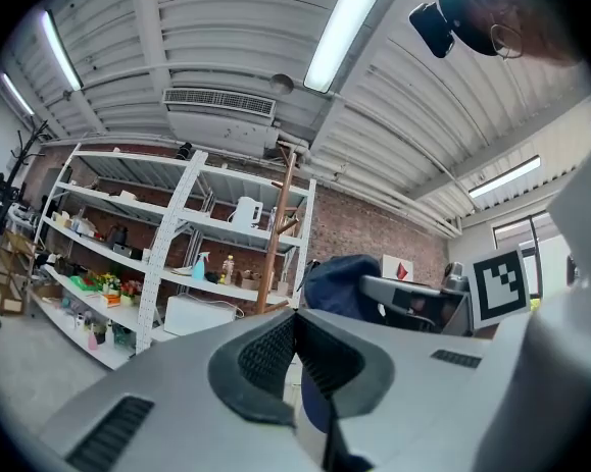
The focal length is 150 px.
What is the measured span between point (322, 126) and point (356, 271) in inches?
67.92

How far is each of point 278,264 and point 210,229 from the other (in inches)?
30.95

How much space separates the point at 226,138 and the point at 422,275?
371.0 centimetres

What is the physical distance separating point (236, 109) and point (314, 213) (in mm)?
1479

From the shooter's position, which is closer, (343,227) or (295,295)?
(295,295)

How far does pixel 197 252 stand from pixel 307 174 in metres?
1.590

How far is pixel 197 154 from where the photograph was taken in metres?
1.057

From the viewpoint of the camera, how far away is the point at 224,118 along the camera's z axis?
130.9cm

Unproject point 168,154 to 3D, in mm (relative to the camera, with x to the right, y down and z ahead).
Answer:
(-1789, -1162, 1656)

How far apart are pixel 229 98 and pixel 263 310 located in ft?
5.971

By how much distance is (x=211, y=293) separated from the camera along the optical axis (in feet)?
4.637

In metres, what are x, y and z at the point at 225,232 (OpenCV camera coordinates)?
(-0.576, -0.025, 1.193)

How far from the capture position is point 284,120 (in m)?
1.594

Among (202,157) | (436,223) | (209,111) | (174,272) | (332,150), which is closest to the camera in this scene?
(174,272)

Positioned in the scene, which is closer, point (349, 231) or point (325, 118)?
point (325, 118)

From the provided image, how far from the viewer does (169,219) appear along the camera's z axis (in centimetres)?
88.8

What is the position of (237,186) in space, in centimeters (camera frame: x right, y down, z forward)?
(-51.4, -44.4, 127.8)

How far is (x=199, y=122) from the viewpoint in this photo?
4.370 ft

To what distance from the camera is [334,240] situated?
1944 millimetres

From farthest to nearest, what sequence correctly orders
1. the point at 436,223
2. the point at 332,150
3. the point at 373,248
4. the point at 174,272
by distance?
the point at 436,223
the point at 373,248
the point at 332,150
the point at 174,272

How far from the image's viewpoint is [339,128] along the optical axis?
157.2cm

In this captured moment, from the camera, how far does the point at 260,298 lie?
48.5 cm

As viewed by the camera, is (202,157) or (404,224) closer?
(202,157)
